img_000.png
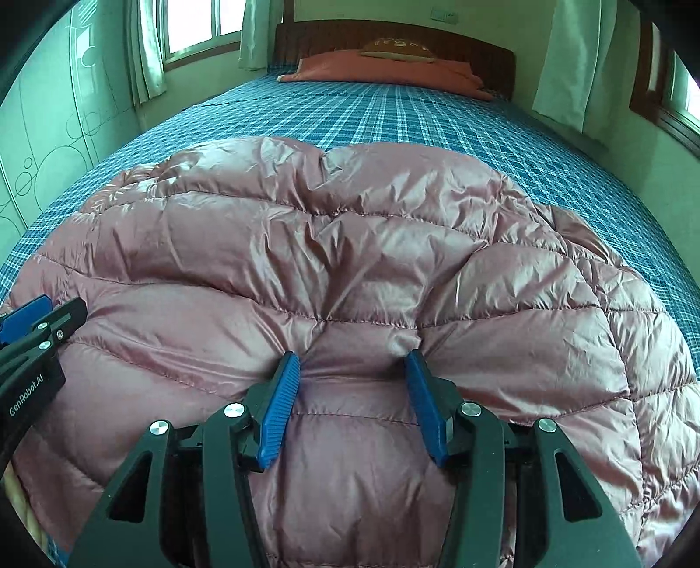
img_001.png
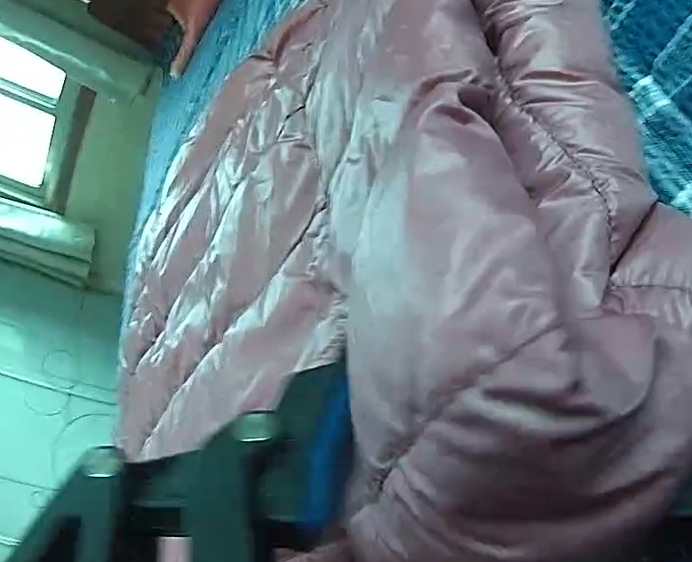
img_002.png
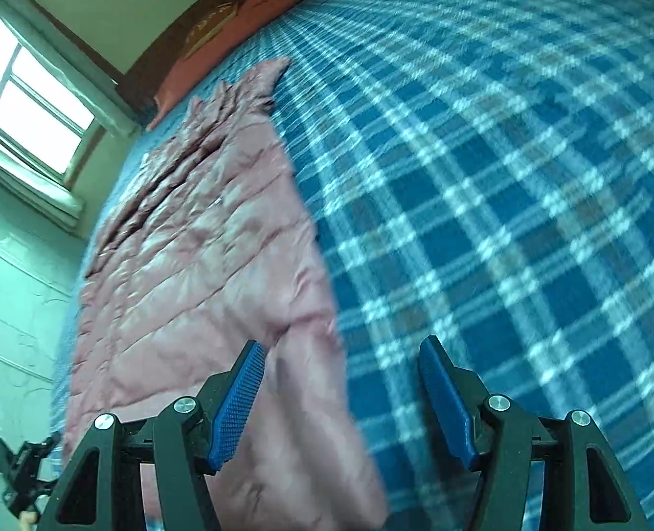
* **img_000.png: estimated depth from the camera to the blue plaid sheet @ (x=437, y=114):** 48cm
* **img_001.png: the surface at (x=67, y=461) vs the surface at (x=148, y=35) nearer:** the surface at (x=148, y=35)
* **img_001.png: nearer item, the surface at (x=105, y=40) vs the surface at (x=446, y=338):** the surface at (x=446, y=338)
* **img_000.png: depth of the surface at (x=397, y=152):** 17cm
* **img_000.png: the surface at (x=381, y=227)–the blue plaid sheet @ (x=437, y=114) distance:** 52cm
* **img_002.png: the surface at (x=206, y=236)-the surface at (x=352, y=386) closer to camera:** the surface at (x=352, y=386)
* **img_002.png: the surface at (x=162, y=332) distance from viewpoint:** 21cm
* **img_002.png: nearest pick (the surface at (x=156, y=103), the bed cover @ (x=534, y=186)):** the bed cover @ (x=534, y=186)
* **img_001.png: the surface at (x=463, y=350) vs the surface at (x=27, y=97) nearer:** the surface at (x=463, y=350)
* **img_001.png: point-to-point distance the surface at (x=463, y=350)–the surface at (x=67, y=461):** 244cm
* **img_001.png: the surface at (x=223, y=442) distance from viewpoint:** 9cm
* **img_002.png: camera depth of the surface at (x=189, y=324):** 20cm
